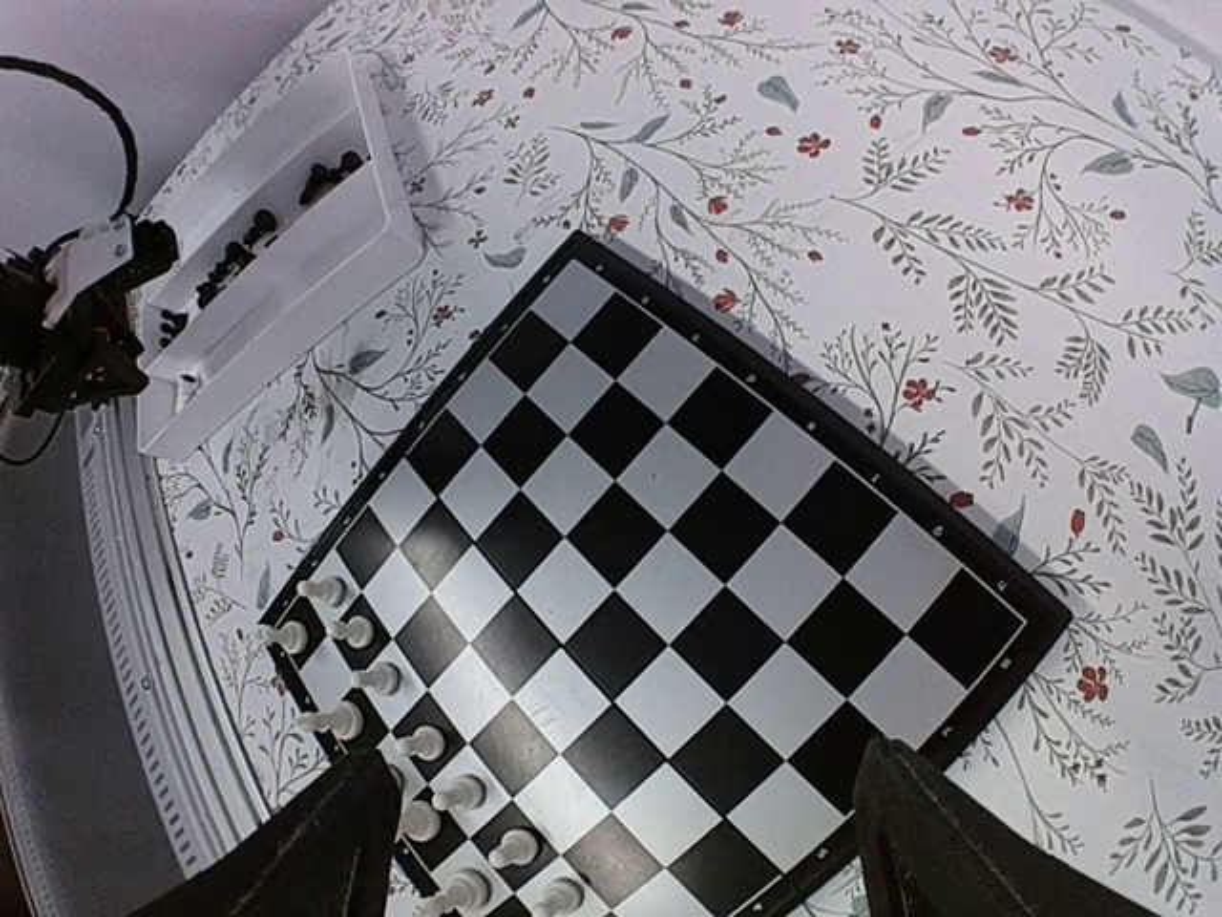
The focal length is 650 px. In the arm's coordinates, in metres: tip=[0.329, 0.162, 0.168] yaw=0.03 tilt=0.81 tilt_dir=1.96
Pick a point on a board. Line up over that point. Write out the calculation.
Board: pixel (659, 591)
Going straight down, the gripper lands at: (759, 706)
Error right in the image: about -0.037 m
Error up in the image: about 0.046 m
Image right, in the arm's axes = (cos(yaw), sin(yaw)) = (cos(0.03), sin(0.03)) = (1.000, 0.030)
Image up, in the arm's axes = (-sin(yaw), cos(yaw)) = (-0.030, 1.000)
Move = error right * image right + error up * image up = -0.037 * (1.000, 0.030) + 0.046 * (-0.030, 1.000) = (-0.038, 0.045) m
Target = tip + move = (0.329, 0.162) + (-0.038, 0.045) = (0.291, 0.207) m
Distance to move = sqrt((-0.038)^2 + 0.045^2) = 0.059 m
Lined up before the move (within 0.02 m)? 0.059 >= 0.02, so no
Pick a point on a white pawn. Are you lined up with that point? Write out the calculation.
White pawn: pixel (468, 889)
Going straight down, the gripper lands at: (759, 706)
Error right in the image: about -0.124 m
Error up in the image: about -0.084 m
Image right, in the arm's axes = (cos(yaw), sin(yaw)) = (cos(0.03), sin(0.03)) = (1.000, 0.030)
Image up, in the arm's axes = (-sin(yaw), cos(yaw)) = (-0.030, 1.000)
Move = error right * image right + error up * image up = -0.124 * (1.000, 0.030) + (-0.084) * (-0.030, 1.000) = (-0.121, -0.088) m
Target = tip + move = (0.329, 0.162) + (-0.121, -0.088) = (0.208, 0.074) m
Distance to move = sqrt((-0.121)^2 + (-0.088)^2) = 0.150 m
Lined up (within 0.02 m)? 0.150 >= 0.02, so no
